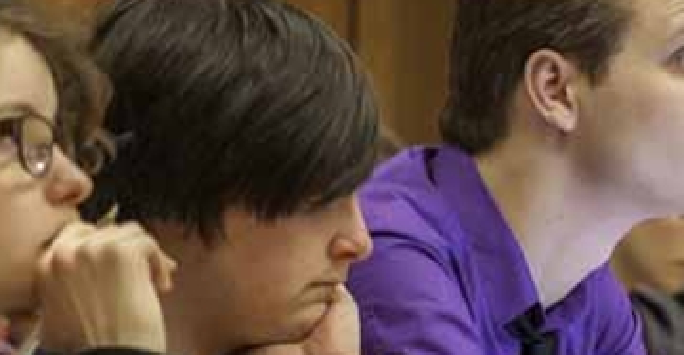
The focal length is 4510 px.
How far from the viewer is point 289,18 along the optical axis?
156 inches

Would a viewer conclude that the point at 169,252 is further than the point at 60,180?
Yes

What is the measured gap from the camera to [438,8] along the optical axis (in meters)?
13.5

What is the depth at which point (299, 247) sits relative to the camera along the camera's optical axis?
3838 mm

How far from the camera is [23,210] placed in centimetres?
317

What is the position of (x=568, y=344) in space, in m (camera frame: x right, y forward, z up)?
(0.25, 5.06, -0.19)

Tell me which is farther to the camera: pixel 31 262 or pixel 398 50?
pixel 398 50

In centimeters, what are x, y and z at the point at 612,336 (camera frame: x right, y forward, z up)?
(31, 521, -18)

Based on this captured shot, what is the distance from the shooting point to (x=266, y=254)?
3843mm

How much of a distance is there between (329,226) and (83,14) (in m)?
0.32

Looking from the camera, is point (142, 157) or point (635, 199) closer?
point (142, 157)

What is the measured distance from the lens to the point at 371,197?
497 cm

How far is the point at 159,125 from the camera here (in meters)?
3.85

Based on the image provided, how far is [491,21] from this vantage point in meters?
5.24

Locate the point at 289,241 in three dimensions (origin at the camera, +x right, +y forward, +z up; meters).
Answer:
(-0.04, 3.83, -0.05)

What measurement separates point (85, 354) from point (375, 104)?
31.1 inches

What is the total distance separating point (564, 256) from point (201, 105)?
1.31 metres

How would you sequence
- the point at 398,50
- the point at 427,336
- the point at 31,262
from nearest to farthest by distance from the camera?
the point at 31,262 → the point at 427,336 → the point at 398,50

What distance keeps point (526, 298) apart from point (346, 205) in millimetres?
1117

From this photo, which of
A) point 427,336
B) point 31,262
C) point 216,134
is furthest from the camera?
point 427,336

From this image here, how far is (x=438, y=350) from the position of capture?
456cm

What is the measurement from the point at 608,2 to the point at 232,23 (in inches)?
48.9

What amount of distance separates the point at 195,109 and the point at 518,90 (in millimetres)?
1360
